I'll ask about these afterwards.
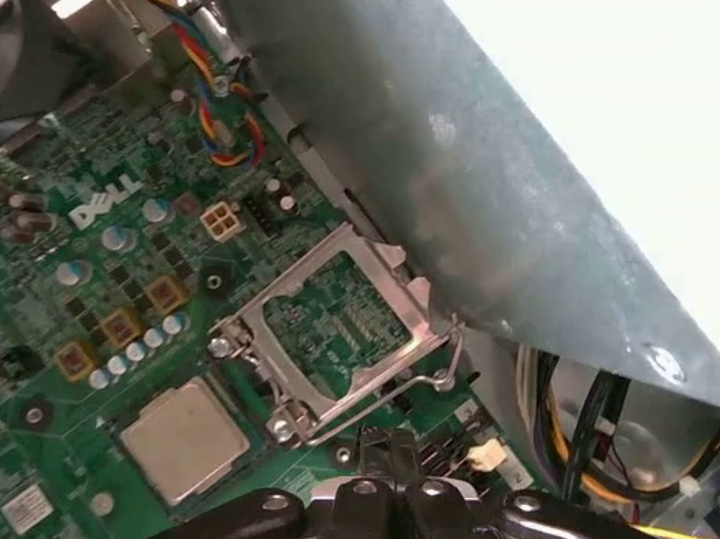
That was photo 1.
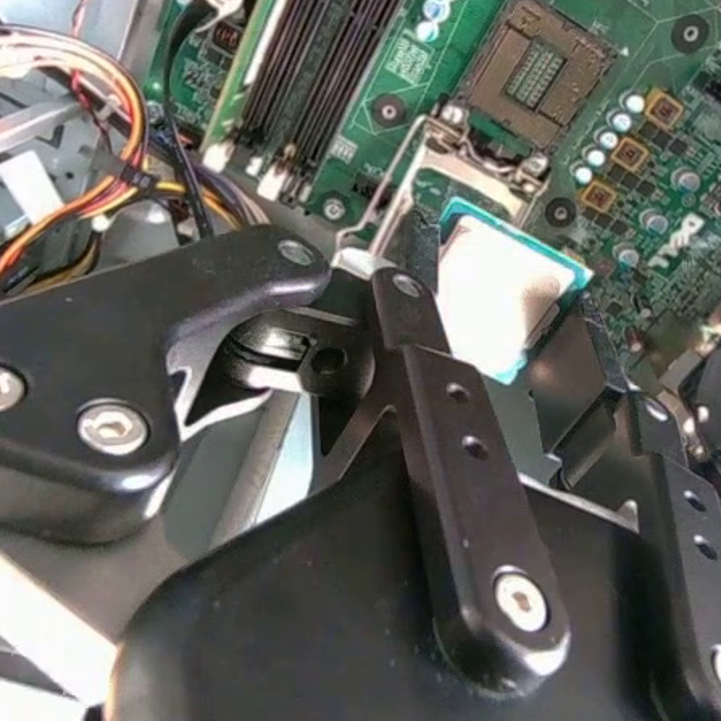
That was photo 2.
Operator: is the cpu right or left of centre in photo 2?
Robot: right
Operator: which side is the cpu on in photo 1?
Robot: left
